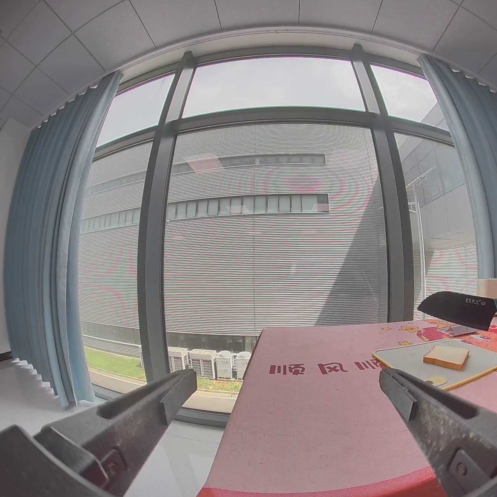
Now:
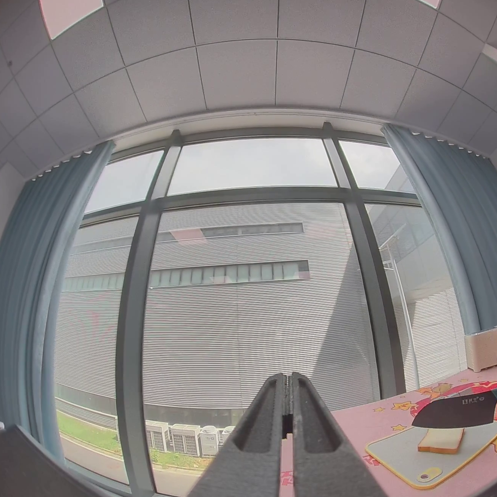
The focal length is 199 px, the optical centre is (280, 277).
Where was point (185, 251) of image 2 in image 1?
[201, 182]
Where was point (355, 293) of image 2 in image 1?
[374, 233]
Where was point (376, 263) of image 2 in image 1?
[401, 202]
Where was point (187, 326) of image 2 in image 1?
[204, 256]
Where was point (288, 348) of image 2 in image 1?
[303, 280]
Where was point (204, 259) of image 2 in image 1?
[220, 189]
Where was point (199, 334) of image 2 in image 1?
[216, 264]
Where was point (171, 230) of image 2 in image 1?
[187, 160]
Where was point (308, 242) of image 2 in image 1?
[330, 175]
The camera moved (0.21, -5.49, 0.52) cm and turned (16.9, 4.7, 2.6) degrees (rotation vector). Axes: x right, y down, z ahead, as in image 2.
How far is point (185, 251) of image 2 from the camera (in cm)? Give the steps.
Match in image 1: (201, 182)
Lens distortion: too large to triangulate
Depth by eye ≈ 115.3 cm
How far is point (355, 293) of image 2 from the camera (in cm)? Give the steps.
Match in image 1: (374, 233)
Lens distortion: too large to triangulate
Depth by eye ≈ 112.7 cm
